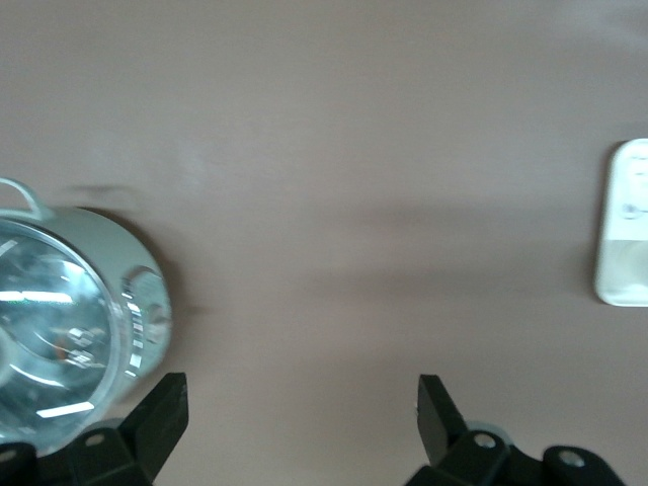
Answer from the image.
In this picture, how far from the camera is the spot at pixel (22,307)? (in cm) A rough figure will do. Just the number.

45

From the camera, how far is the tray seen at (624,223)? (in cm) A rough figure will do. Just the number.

52

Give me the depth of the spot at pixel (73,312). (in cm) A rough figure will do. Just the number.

46

